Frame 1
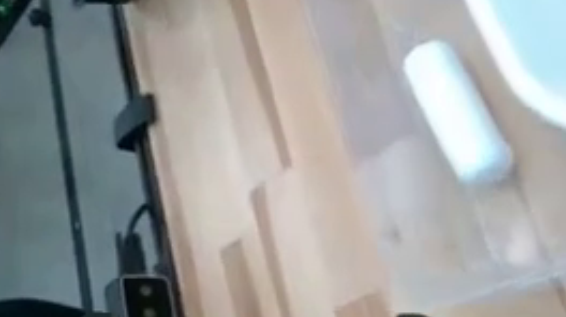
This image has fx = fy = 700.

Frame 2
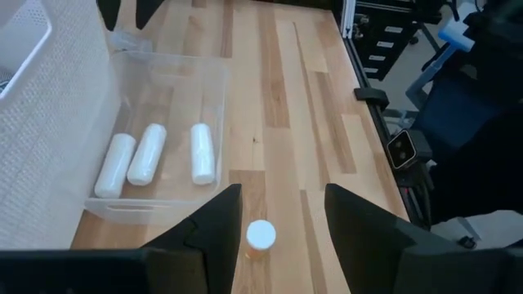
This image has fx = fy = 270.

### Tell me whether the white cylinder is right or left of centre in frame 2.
left

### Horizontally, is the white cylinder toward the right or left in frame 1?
right

